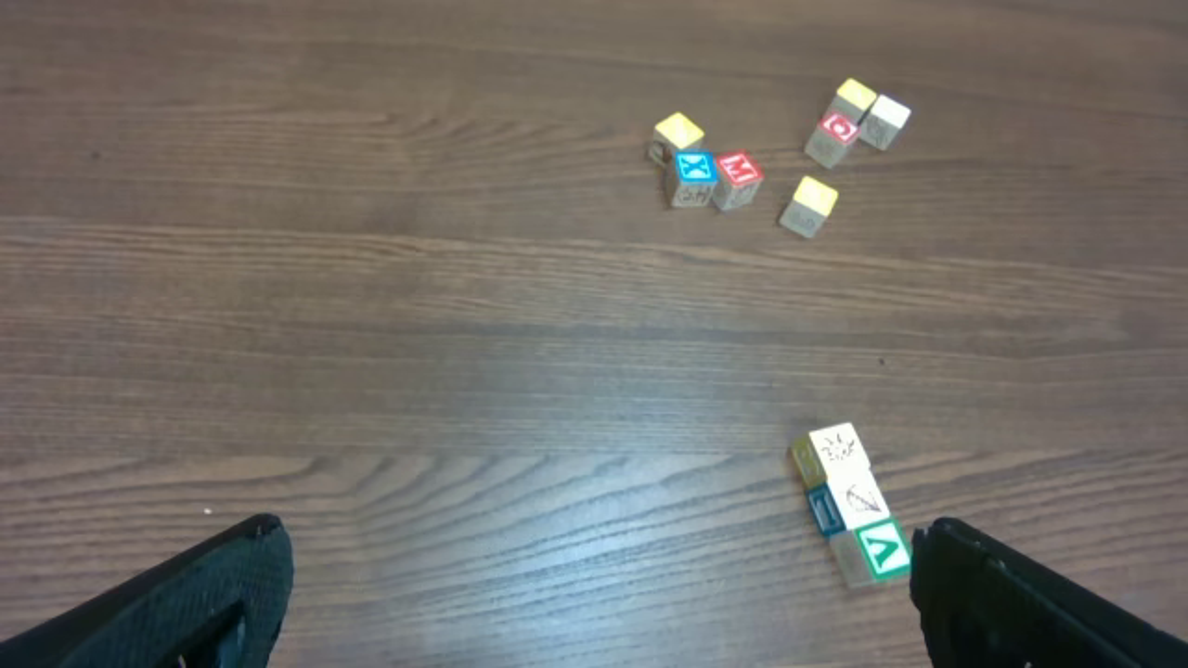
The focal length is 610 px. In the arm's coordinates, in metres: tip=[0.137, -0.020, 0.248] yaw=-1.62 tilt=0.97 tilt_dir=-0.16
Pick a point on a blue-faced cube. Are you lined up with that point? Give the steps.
Blue-faced cube: pixel (691, 179)
Where the gripper would land if it went straight down: (515, 630)
Error right in the picture ≈ 0.108 m
Error up in the picture ≈ 0.307 m
Picture right, in the arm's axes = (cos(yaw), sin(yaw)) = (cos(-1.62), sin(-1.62)) = (-0.049, -0.999)
Picture up, in the arm's axes = (-sin(yaw), cos(yaw)) = (0.999, -0.049)
Move = error right · picture right + error up · picture up = 0.108 · (-0.049, -0.999) + 0.307 · (0.999, -0.049) = (0.301, -0.123) m
Target = tip + move = (0.137, -0.020) + (0.301, -0.123) = (0.438, -0.143) m
Length of the move = √(0.301² + (-0.123)²) = 0.325 m
Lined up (within 0.02 m)? 0.325 ≥ 0.02, so no
